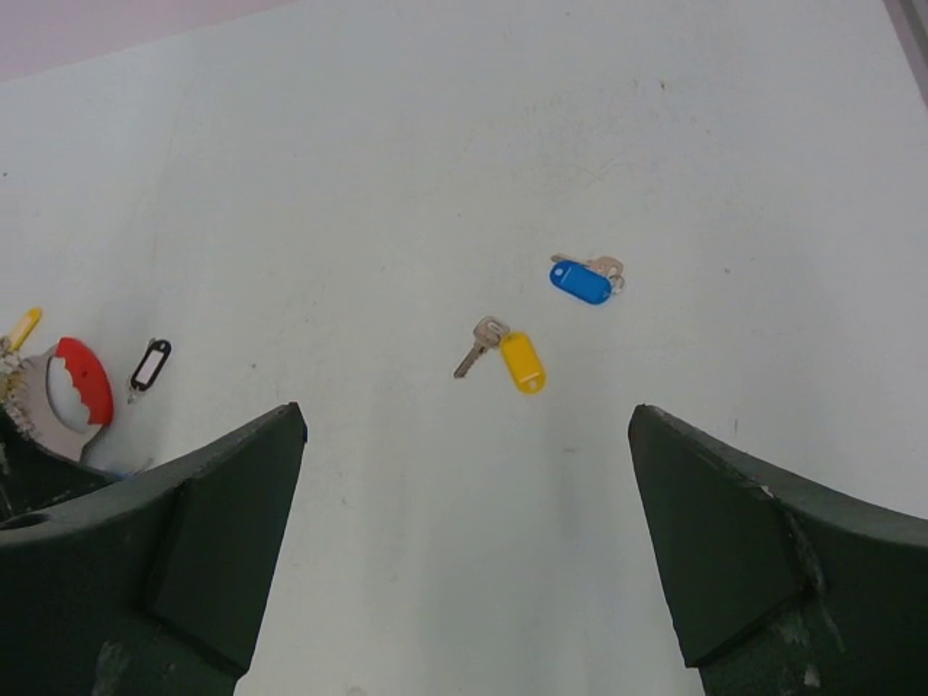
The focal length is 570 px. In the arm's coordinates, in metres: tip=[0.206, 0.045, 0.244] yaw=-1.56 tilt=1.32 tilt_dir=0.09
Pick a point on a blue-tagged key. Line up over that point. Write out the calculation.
Blue-tagged key: pixel (572, 276)
Where the gripper would land: (572, 526)
Gap right in the picture ≈ 0.013 m
Gap up in the picture ≈ 0.177 m
Picture right, in the arm's axes = (cos(yaw), sin(yaw)) = (cos(-1.56), sin(-1.56)) = (0.011, -1.000)
Picture up, in the arm's axes = (-sin(yaw), cos(yaw)) = (1.000, 0.011)
Move = gap right × picture right + gap up × picture up = 0.013 × (0.011, -1.000) + 0.177 × (1.000, 0.011) = (0.177, -0.011) m
Target = tip + move = (0.206, 0.045) + (0.177, -0.011) = (0.383, 0.034) m
Distance to move = √(0.177² + (-0.011)²) = 0.177 m
Lined up already (within 0.02 m)? 0.177 ≥ 0.02, so no
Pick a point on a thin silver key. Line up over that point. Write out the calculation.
Thin silver key: pixel (490, 329)
Where the gripper would land: (572, 526)
Gap right in the picture ≈ -0.049 m
Gap up in the picture ≈ 0.143 m
Picture right, in the arm's axes = (cos(yaw), sin(yaw)) = (cos(-1.56), sin(-1.56)) = (0.011, -1.000)
Picture up, in the arm's axes = (-sin(yaw), cos(yaw)) = (1.000, 0.011)
Move = gap right × picture right + gap up × picture up = -0.049 × (0.011, -1.000) + 0.143 × (1.000, 0.011) = (0.142, 0.051) m
Target = tip + move = (0.206, 0.045) + (0.142, 0.051) = (0.348, 0.096) m
Distance to move = √(0.142² + 0.051²) = 0.151 m
Lined up already (within 0.02 m)? 0.151 ≥ 0.02, so no
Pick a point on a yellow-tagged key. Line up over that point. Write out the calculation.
Yellow-tagged key: pixel (519, 355)
Where the gripper would land: (572, 526)
Gap right in the picture ≈ -0.029 m
Gap up in the picture ≈ 0.117 m
Picture right, in the arm's axes = (cos(yaw), sin(yaw)) = (cos(-1.56), sin(-1.56)) = (0.011, -1.000)
Picture up, in the arm's axes = (-sin(yaw), cos(yaw)) = (1.000, 0.011)
Move = gap right × picture right + gap up × picture up = -0.029 × (0.011, -1.000) + 0.117 × (1.000, 0.011) = (0.117, 0.030) m
Target = tip + move = (0.206, 0.045) + (0.117, 0.030) = (0.323, 0.075) m
Distance to move = √(0.117² + 0.030²) = 0.121 m
Lined up already (within 0.02 m)? 0.121 ≥ 0.02, so no
